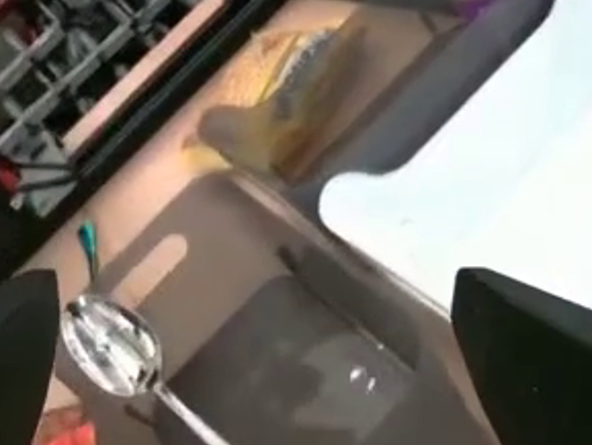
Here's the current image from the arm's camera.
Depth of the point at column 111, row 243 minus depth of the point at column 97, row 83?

-163.4 cm.

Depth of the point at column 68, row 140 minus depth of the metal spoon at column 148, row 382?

42.7 cm.

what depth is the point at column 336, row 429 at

31.9 cm.

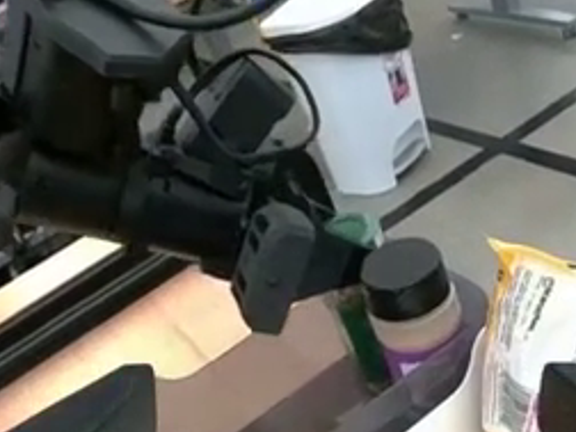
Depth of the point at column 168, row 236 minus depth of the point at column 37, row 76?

5.5 cm.

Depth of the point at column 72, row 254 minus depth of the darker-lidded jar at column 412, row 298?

42.8 cm.

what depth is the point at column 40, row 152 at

35.1 cm.

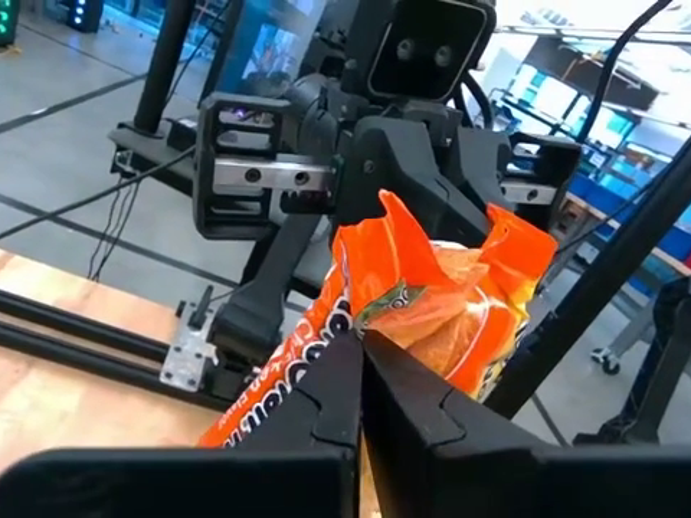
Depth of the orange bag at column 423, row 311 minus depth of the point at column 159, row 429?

-42.3 cm.

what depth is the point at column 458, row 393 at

7.3 cm.

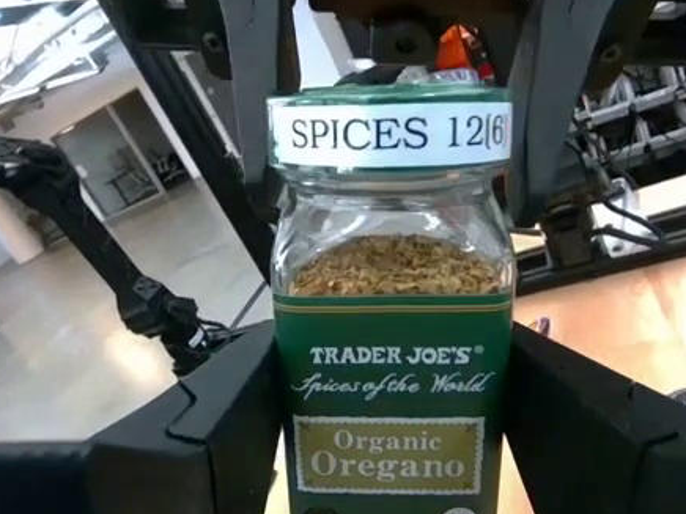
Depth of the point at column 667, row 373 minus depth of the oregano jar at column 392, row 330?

34.6 cm.

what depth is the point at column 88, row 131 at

505.5 cm.

